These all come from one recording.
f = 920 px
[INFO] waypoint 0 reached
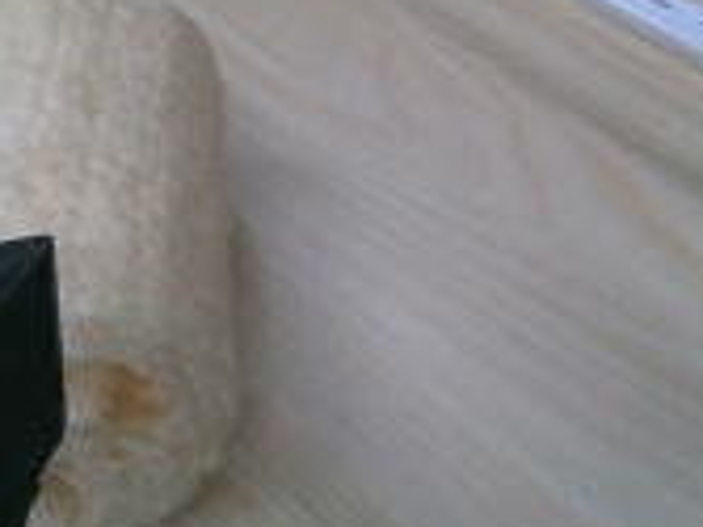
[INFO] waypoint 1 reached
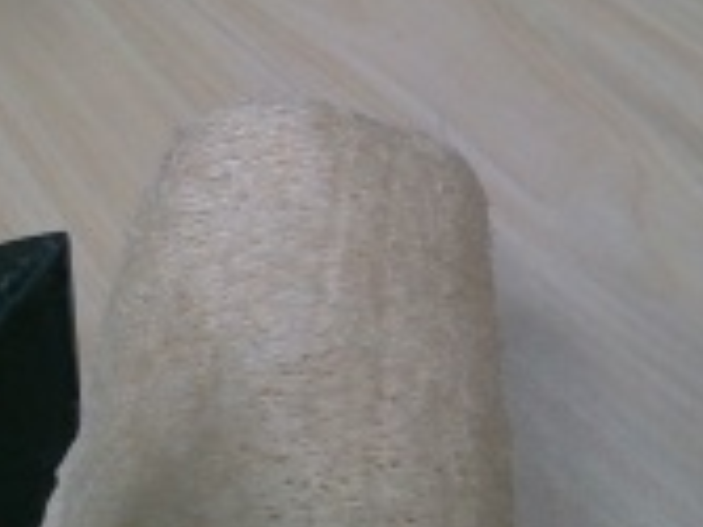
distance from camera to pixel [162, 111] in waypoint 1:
8.6 inches
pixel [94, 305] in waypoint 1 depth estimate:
7.5 inches
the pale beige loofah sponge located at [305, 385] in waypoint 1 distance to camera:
4.4 inches
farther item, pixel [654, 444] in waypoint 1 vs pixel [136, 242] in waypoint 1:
pixel [654, 444] in waypoint 1
